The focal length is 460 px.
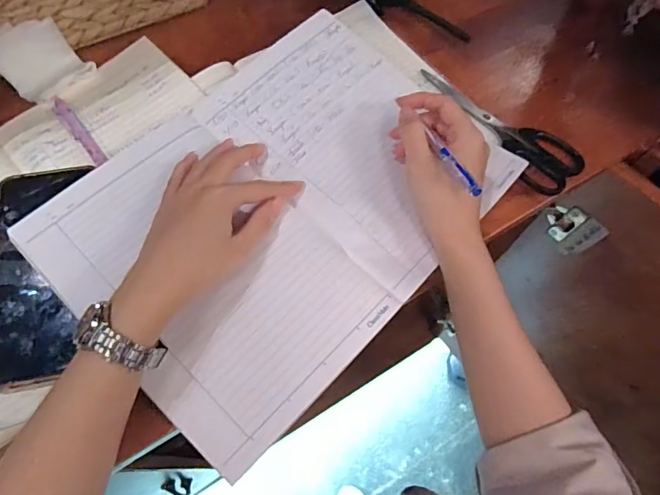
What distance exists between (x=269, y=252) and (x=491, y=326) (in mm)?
175

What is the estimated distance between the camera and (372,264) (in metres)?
0.355

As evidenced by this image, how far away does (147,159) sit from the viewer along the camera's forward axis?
0.380 m

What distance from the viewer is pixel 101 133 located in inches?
15.65

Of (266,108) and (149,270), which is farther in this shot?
(266,108)

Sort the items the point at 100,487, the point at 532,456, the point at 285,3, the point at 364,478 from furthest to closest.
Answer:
the point at 364,478 > the point at 285,3 > the point at 532,456 > the point at 100,487

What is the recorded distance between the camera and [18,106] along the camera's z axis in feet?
1.394

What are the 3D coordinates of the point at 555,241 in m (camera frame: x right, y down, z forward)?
(0.275, -0.007, 0.562)

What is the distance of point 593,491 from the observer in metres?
0.288

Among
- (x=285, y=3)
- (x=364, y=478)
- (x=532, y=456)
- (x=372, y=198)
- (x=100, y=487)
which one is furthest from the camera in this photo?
(x=364, y=478)

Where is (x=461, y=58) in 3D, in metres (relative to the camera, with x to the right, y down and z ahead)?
(0.140, -0.202, 0.489)

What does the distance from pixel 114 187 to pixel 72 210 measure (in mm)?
36

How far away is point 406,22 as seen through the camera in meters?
0.492

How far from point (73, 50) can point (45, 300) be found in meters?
0.267

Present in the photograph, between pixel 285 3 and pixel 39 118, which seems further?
pixel 285 3

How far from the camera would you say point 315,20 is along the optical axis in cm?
44.0

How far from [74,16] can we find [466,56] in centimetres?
39.4

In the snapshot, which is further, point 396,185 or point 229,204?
point 396,185

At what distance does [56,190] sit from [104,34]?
0.650 ft

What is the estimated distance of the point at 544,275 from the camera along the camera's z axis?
617 millimetres

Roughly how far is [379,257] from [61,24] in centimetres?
37.0

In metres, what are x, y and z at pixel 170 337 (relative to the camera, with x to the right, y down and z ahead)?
(-0.111, 0.062, 0.315)

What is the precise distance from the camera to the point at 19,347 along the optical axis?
315 millimetres
